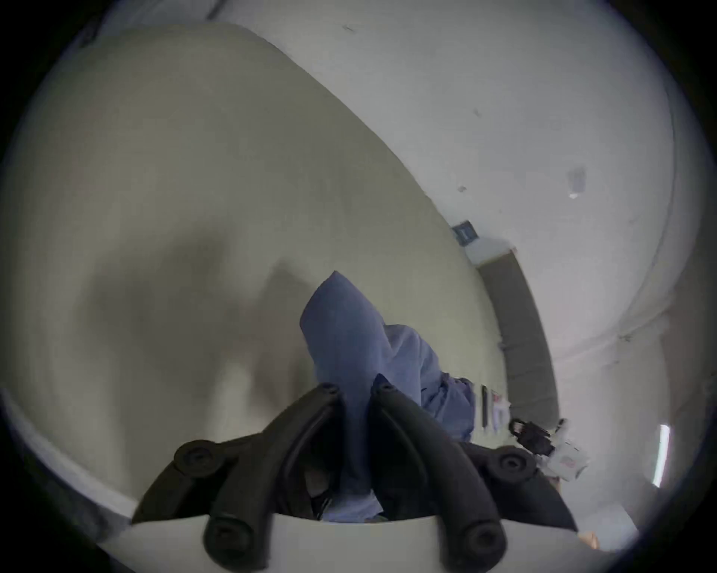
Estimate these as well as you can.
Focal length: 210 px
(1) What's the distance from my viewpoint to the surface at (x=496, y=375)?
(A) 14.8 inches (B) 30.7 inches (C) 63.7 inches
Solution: B
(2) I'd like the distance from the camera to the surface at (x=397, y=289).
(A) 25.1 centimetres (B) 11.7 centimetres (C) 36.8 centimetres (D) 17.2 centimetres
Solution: C
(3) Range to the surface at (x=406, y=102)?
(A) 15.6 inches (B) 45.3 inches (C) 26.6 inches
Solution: C
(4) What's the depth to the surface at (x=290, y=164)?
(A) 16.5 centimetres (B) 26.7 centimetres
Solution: B
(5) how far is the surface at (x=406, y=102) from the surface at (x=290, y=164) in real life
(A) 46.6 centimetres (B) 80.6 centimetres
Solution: B
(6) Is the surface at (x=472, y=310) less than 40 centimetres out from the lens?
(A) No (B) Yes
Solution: A
